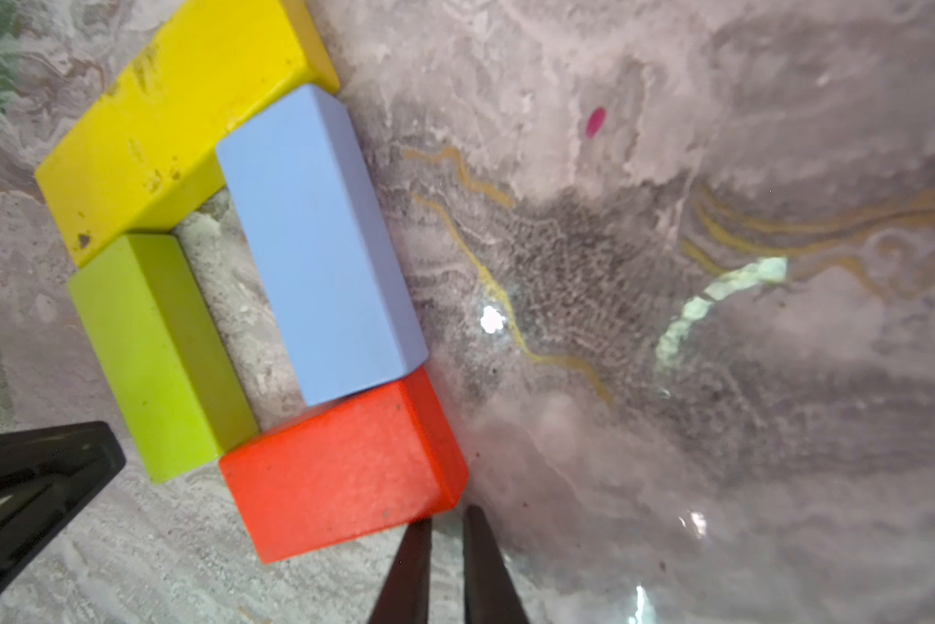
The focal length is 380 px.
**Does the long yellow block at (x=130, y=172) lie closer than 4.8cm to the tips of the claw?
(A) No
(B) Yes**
(A)

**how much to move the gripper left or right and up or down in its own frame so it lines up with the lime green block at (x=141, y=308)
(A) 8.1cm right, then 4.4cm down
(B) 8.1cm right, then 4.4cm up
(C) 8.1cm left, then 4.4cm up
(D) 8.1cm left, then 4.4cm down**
(C)

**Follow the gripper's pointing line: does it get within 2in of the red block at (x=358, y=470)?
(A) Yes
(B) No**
(A)

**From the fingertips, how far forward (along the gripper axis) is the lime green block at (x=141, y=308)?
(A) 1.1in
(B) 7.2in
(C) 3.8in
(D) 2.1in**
(A)

